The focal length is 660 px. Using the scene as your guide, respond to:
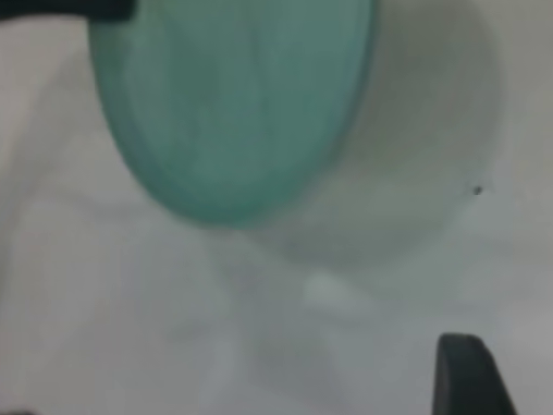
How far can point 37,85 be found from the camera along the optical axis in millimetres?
561

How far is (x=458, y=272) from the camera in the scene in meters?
0.324

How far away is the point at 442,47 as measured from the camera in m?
0.367

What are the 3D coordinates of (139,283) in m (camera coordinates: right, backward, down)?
(-0.089, -0.435, 0.050)

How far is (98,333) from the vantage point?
441mm

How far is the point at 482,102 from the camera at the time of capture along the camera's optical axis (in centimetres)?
34.4

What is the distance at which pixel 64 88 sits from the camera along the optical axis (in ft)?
1.769

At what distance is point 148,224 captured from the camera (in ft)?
1.467

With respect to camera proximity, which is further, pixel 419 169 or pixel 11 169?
pixel 11 169

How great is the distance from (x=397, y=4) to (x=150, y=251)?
0.219 meters

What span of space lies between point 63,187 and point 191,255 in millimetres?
142

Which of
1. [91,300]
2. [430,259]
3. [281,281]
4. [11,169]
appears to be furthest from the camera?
[11,169]

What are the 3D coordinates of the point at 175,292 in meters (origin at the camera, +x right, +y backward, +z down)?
(-0.063, -0.417, 0.053)

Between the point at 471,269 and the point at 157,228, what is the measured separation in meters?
0.213

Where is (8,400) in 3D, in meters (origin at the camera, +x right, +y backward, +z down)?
(-0.185, -0.467, 0.134)

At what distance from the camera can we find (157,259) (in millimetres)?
434

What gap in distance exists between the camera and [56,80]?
0.549 meters

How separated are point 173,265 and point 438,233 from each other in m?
0.175

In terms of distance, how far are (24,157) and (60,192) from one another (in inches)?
2.39

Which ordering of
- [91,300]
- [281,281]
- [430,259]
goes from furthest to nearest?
[91,300], [281,281], [430,259]

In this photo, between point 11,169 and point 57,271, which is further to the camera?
point 11,169

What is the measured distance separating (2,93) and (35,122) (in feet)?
0.205

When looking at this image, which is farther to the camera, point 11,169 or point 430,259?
point 11,169
